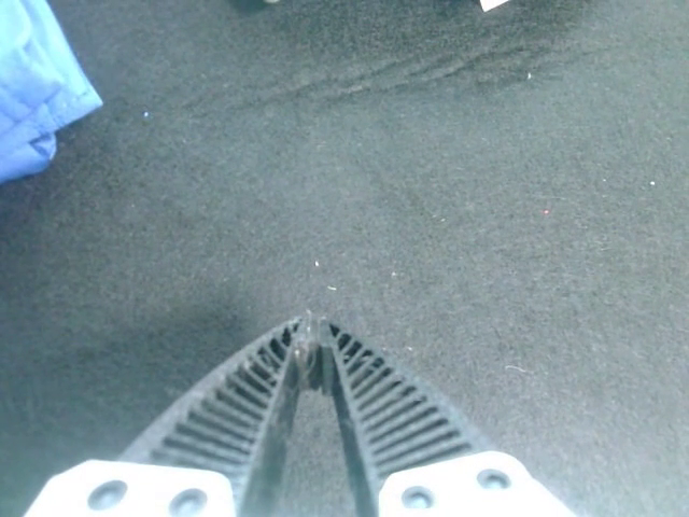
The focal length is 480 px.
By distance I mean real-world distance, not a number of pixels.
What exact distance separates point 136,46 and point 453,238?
13.6cm

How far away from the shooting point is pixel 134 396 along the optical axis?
144 mm

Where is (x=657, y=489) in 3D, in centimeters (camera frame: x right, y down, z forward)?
(9.8, 7.5, 15.8)

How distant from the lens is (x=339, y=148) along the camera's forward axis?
0.585 feet

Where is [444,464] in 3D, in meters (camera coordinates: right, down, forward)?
(0.014, 0.033, 0.079)

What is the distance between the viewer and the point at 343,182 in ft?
0.572

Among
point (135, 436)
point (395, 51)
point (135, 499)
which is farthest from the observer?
point (395, 51)

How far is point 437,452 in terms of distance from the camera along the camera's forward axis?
0.085 metres

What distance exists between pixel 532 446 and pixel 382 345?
5.7cm

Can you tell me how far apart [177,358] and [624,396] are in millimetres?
148

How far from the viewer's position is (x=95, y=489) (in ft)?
0.236

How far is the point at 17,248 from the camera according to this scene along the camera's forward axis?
0.498ft

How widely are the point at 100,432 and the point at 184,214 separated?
70 mm

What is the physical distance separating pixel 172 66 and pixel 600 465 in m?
0.202

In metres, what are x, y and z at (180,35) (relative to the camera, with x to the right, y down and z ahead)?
(-0.066, -0.084, 0.183)

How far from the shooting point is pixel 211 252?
16.0cm

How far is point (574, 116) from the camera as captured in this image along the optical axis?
198 mm

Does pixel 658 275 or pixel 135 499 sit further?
pixel 658 275

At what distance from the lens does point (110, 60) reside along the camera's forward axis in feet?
0.576

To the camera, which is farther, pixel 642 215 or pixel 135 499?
pixel 642 215

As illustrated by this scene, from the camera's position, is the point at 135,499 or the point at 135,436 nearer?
the point at 135,499

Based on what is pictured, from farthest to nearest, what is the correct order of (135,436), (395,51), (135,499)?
(395,51) → (135,436) → (135,499)

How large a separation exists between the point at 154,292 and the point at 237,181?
4.6 cm
